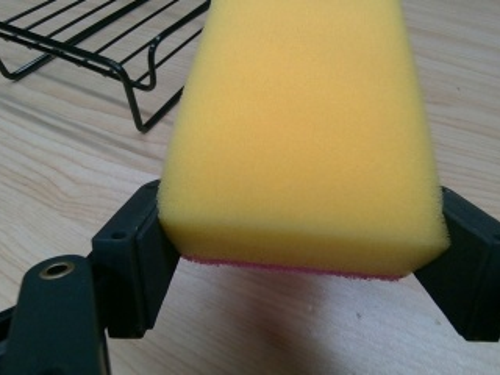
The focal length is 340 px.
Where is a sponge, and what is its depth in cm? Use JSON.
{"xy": [300, 191], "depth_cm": 7.4}
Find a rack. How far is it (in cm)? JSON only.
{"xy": [53, 25], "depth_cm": 27.1}
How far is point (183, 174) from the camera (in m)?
0.08
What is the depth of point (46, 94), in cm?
21.8
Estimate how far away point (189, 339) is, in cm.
13.1
